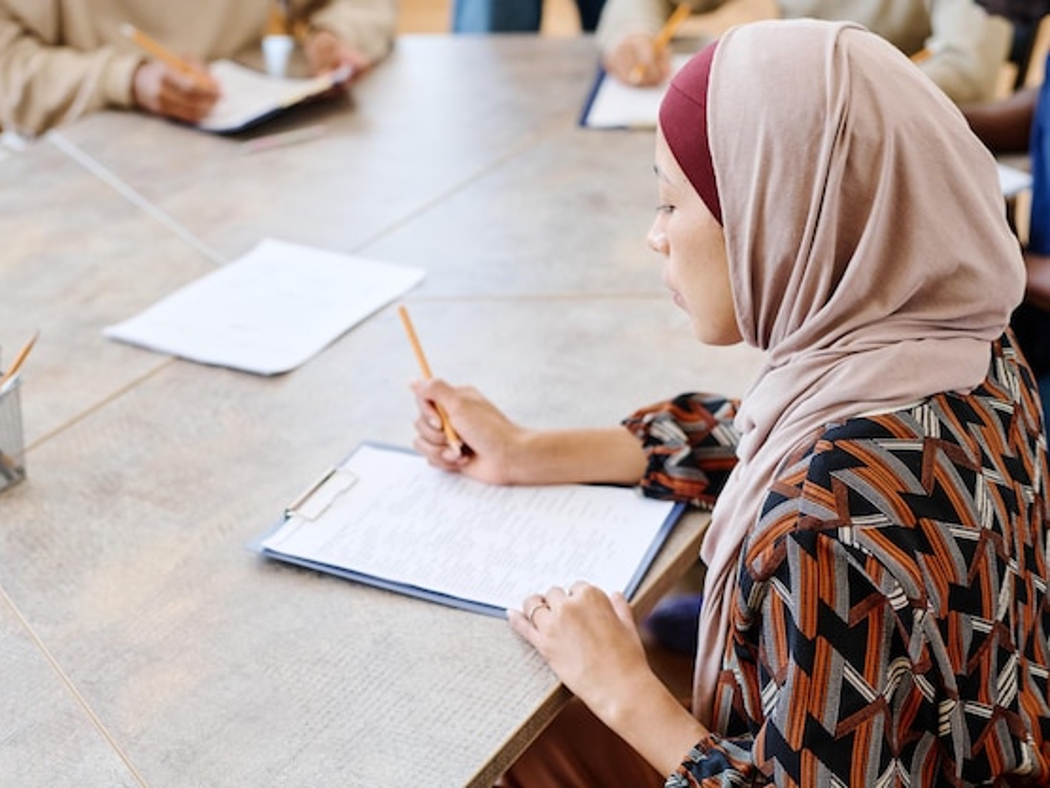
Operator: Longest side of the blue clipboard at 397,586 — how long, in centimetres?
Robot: 29.9 cm
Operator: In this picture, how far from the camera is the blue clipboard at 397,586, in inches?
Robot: 60.1 in
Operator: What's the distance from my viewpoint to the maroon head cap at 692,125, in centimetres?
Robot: 141.8 cm
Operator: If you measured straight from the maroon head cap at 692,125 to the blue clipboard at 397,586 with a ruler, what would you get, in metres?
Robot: 0.382 m
